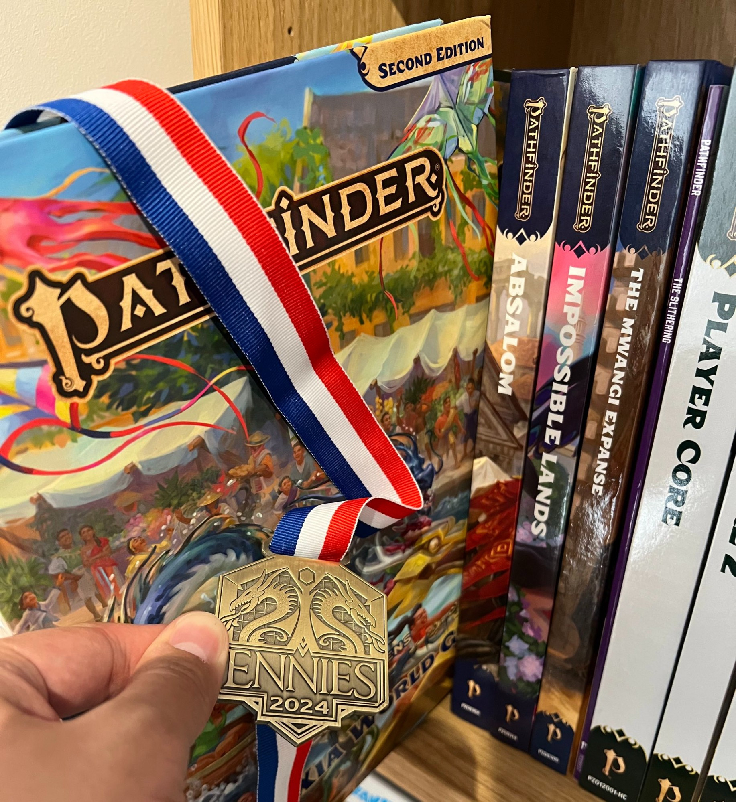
### Need depth of the the mwangi expanse book spine @ (617, 410) from the camera. Give it in centimetres. A rough figure will do.
42 centimeters.

### From the camera, how far is the gold medal in centimetres? A rough figure will do.
36 centimeters.

### Is the ribbon loop further away from the camera than the spot at (497, 318)?
No.

### From the camera's point of view, which is nearer: the spot at (35, 372) or the spot at (299, 341)?
The spot at (35, 372).

### What's the camera's distance to the spot at (358, 476) in centimetres? A rough figure will do.
41 centimeters.

### What is the distance between the ribbon loop @ (249, 304) and the gold medal @ (303, 643), measured point to point in centimetres? A rough figure will do.
12 centimeters.

